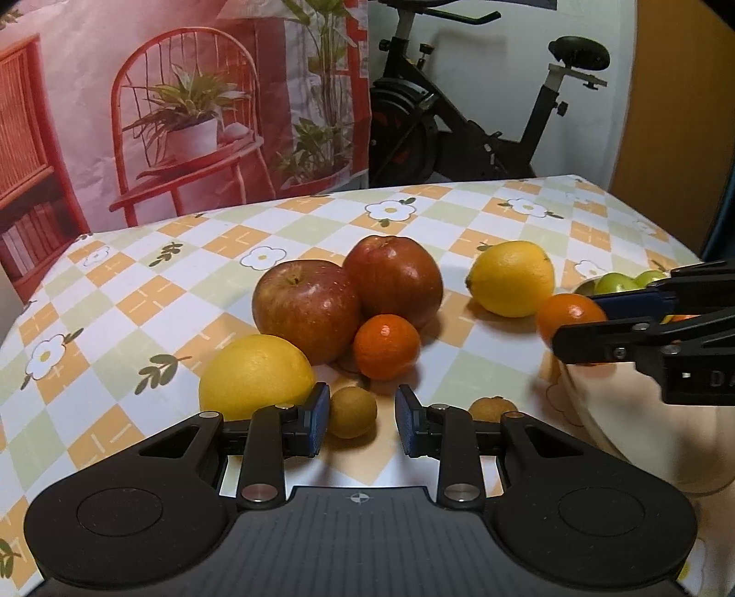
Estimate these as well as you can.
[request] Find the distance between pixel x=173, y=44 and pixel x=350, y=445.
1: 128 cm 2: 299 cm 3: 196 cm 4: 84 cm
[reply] 4
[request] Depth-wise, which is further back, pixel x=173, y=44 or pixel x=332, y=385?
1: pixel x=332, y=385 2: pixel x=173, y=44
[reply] 2
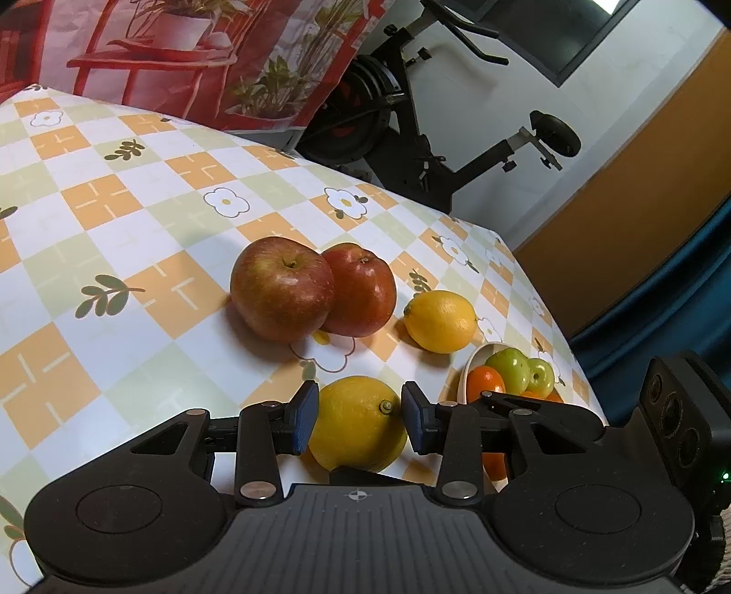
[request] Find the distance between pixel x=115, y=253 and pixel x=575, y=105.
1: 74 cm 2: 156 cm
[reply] 2
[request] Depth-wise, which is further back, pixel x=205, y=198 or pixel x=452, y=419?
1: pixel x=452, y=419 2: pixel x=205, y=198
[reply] 2
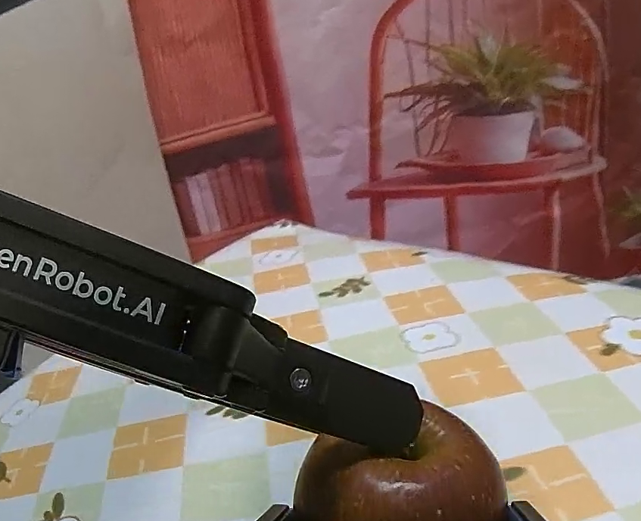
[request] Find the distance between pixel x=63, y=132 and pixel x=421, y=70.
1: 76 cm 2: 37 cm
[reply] 1
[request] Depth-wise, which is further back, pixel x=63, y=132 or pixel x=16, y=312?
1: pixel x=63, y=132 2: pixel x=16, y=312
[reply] 1
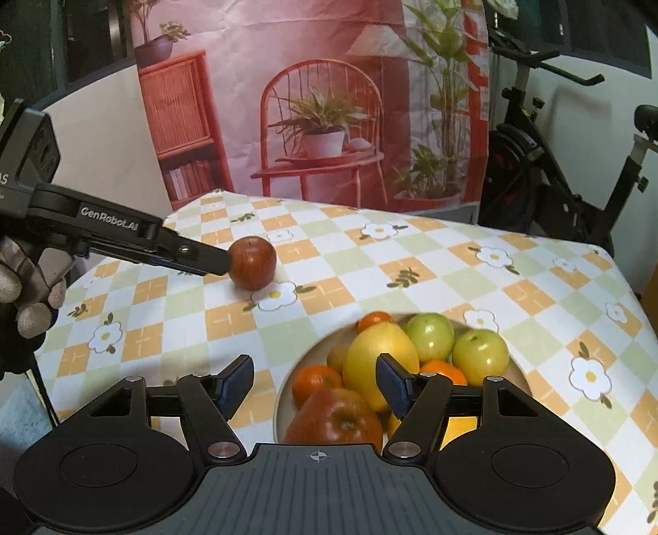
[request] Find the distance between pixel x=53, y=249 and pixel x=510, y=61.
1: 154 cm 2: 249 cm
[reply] 1
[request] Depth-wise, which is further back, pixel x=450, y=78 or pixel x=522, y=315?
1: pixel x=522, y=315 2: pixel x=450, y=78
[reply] 2
